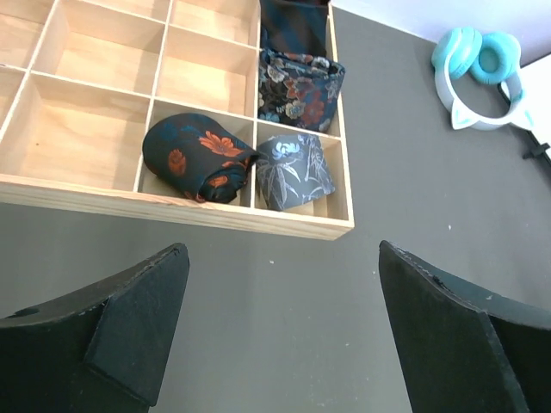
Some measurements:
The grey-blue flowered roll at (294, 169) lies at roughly 0.330m from the camera.
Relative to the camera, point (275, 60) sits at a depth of 0.390m.
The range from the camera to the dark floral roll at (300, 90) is 0.373m.
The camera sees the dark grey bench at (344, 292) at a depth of 0.382m.
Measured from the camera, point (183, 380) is 0.295m away.
